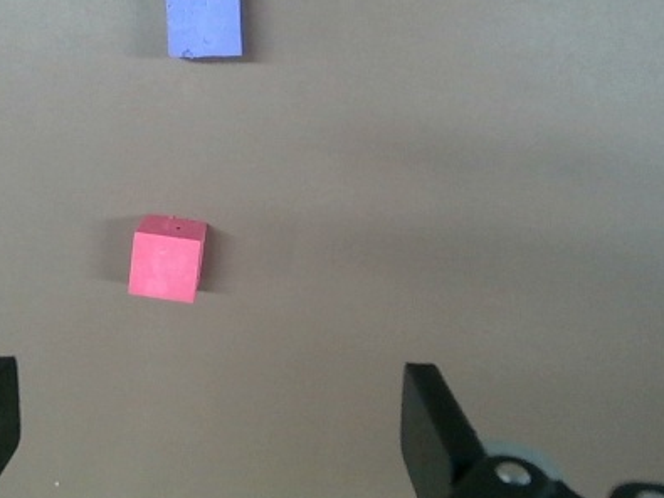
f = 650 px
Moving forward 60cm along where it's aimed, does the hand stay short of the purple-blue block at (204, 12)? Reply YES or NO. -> NO.
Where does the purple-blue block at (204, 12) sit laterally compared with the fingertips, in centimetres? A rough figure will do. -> Left by 3cm.
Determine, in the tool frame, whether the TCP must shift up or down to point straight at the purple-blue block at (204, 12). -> Up.
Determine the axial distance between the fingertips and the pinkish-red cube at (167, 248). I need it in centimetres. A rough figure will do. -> 41cm.
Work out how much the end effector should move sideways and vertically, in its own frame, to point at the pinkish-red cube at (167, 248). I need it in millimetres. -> Left by 66mm / down by 58mm.
